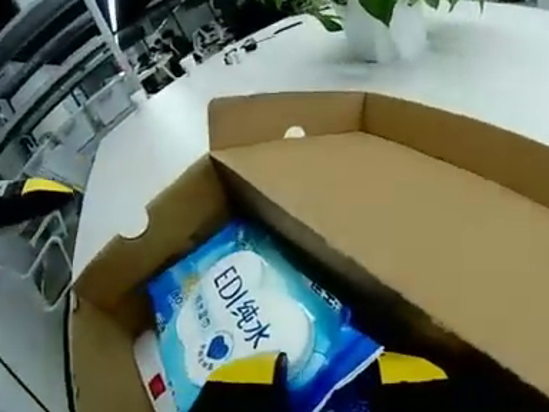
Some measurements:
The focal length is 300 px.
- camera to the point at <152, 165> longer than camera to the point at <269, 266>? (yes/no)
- Yes.
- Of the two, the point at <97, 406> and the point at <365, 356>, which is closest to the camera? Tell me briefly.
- Looks like the point at <365, 356>.
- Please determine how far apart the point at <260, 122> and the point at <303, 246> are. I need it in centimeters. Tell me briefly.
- Around 12.3 cm, point to point.
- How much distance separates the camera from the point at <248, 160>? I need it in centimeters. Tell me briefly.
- About 19.1 cm.
